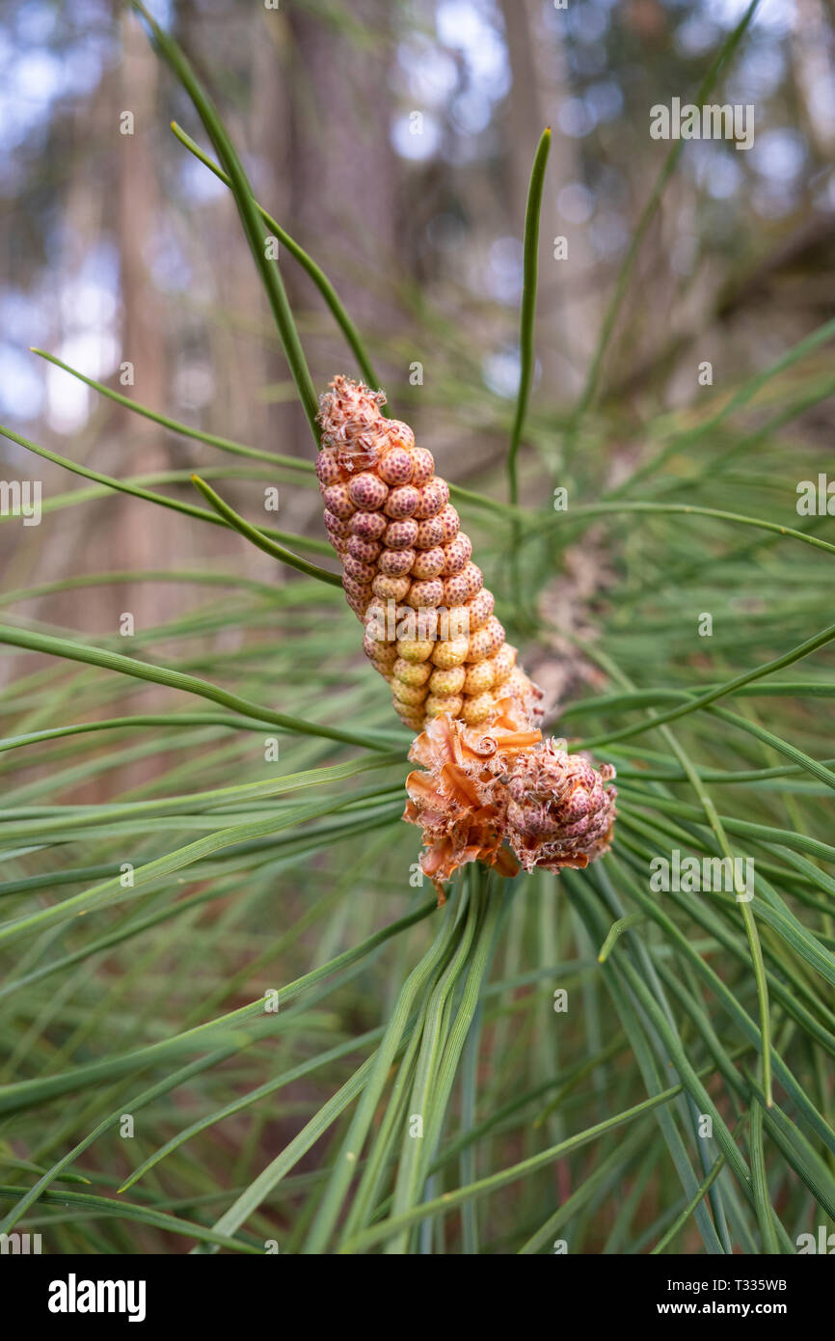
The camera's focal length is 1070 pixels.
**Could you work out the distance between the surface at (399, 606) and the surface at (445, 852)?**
2 centimetres.

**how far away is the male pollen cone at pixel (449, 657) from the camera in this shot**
9 centimetres.

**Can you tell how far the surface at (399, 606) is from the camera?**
9 centimetres.

